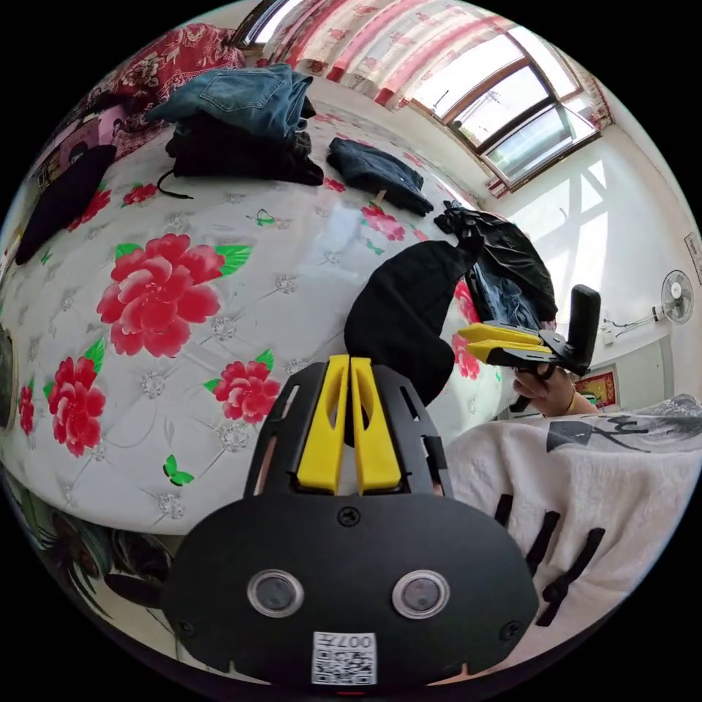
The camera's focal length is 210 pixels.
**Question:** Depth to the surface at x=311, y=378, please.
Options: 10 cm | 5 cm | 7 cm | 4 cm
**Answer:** 10 cm

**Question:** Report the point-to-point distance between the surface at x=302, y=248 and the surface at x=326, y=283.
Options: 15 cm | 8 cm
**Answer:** 8 cm

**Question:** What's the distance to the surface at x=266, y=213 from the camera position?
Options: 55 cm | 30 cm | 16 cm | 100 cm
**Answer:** 30 cm

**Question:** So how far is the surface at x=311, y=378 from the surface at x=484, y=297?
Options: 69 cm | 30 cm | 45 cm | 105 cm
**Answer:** 69 cm

